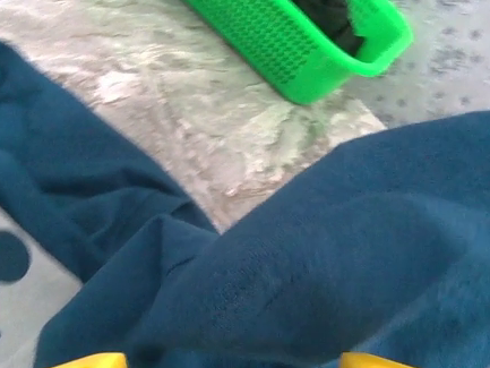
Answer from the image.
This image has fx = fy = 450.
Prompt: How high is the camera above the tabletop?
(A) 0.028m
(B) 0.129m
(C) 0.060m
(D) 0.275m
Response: (D)

